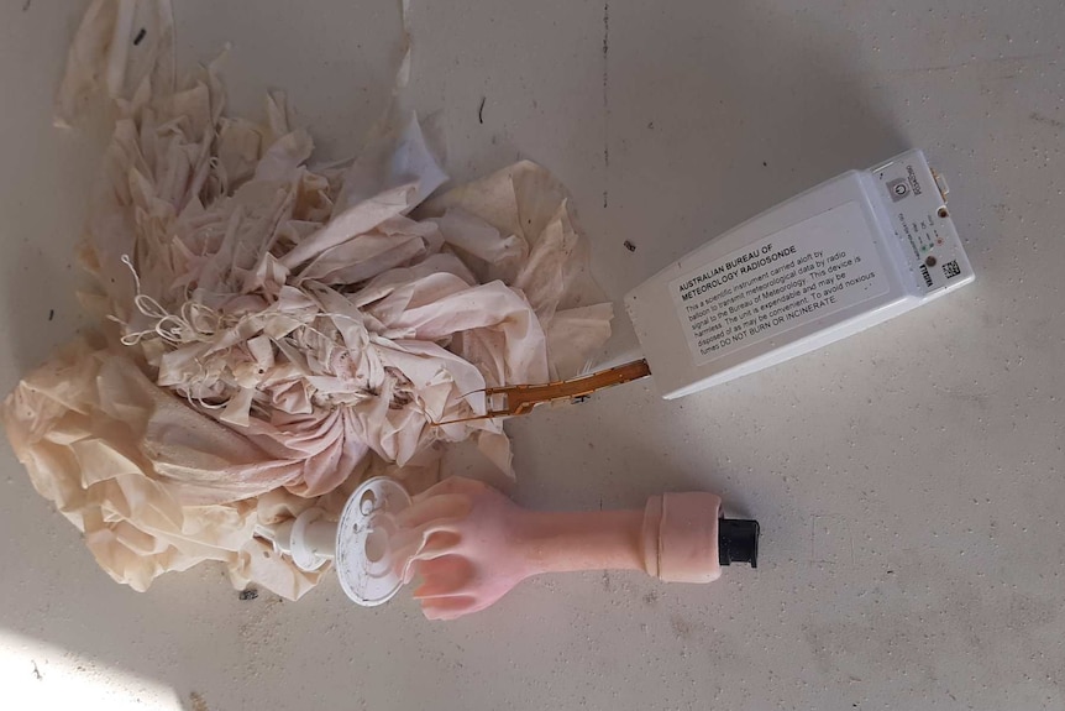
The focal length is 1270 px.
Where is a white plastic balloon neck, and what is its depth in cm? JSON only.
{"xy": [370, 542], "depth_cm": 63.5}
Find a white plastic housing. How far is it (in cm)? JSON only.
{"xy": [801, 277], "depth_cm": 55.5}
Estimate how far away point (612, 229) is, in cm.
64.5
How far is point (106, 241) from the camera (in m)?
0.67
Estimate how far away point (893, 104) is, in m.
0.60
